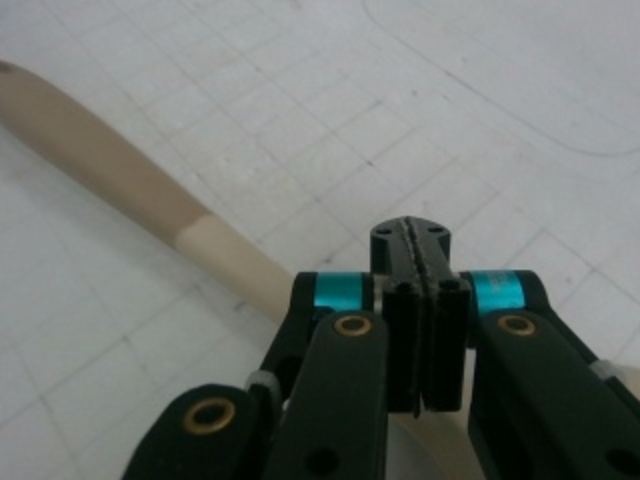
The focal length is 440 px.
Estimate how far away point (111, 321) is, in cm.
12.5
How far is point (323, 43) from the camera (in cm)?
18.8
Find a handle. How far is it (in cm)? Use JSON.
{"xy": [109, 171], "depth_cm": 13.9}
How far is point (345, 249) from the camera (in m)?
0.138
